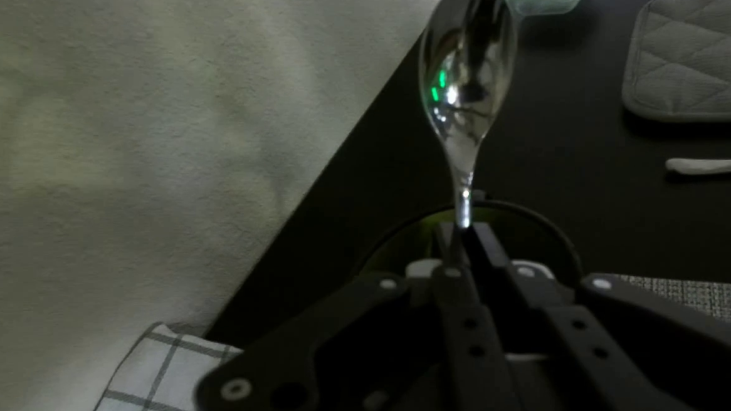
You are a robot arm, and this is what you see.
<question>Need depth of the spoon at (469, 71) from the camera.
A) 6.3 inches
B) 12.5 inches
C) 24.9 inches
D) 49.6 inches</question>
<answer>A) 6.3 inches</answer>
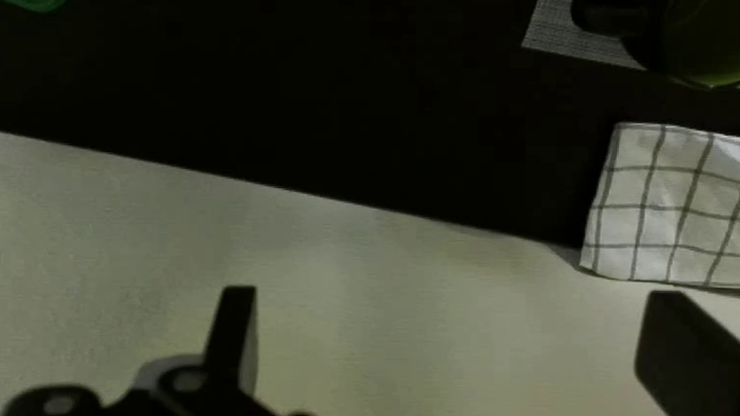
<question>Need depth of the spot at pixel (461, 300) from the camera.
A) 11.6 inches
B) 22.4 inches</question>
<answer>B) 22.4 inches</answer>
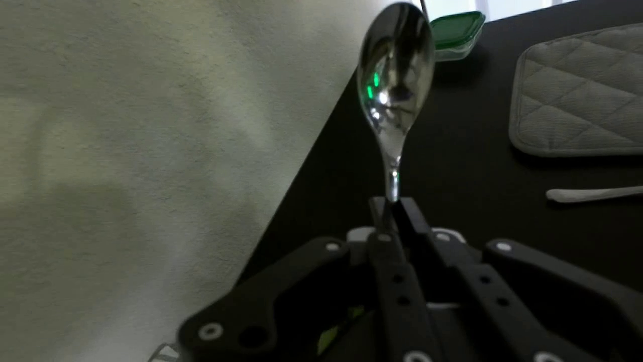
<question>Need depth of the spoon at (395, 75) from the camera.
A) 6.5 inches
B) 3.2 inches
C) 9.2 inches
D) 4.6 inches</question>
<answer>A) 6.5 inches</answer>
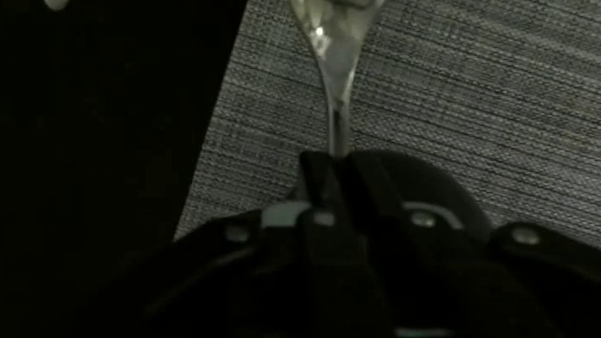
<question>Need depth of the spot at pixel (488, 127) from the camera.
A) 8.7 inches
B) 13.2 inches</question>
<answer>B) 13.2 inches</answer>
